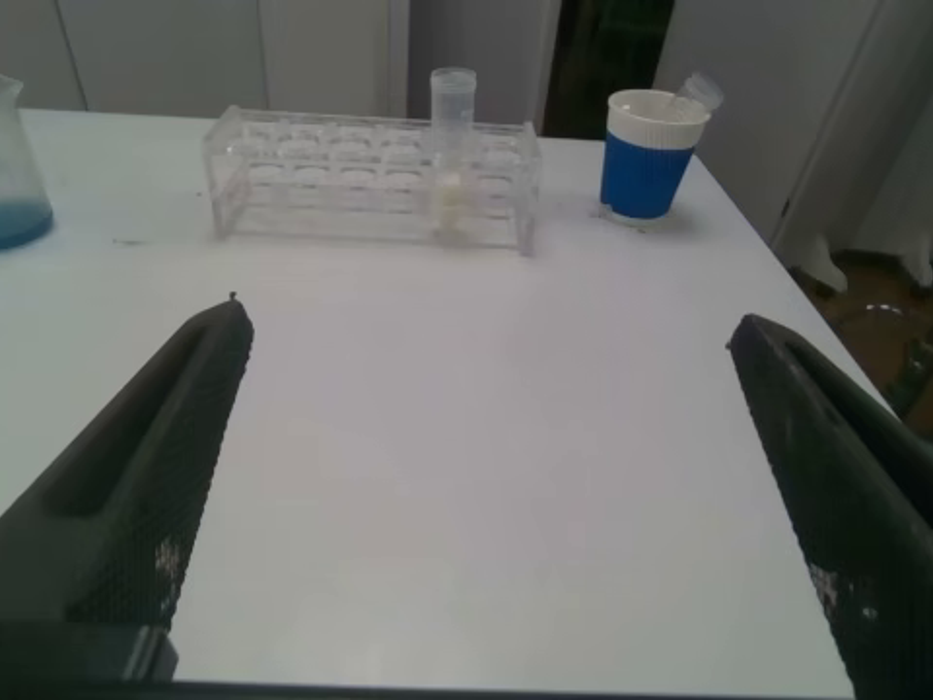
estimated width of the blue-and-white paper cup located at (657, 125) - 6.2 centimetres
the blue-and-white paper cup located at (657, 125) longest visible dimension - 10.2 centimetres
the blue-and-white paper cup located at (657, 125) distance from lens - 46.2 centimetres
